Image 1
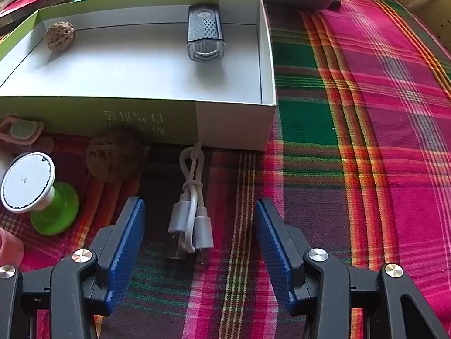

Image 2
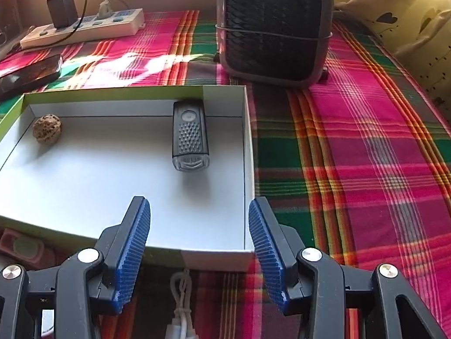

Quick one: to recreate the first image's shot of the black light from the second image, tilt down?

Yes.

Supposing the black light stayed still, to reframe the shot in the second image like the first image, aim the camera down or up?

Down.

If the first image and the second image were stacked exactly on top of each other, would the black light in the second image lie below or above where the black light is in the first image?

Below.

